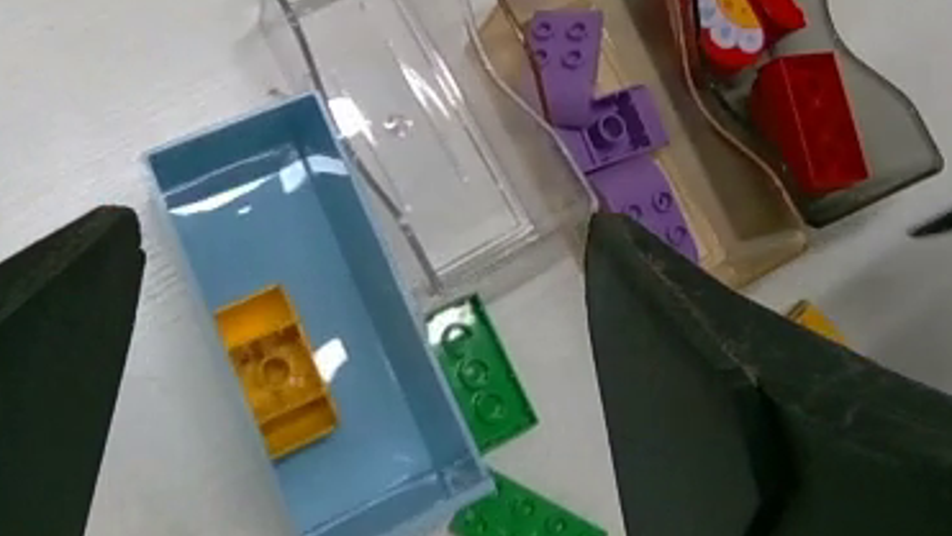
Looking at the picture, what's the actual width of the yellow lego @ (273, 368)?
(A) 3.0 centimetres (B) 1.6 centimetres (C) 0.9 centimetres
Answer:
(A)
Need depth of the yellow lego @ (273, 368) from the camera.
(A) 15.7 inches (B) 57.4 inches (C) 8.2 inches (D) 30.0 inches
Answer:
(A)
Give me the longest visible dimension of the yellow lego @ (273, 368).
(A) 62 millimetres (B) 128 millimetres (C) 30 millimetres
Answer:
(A)
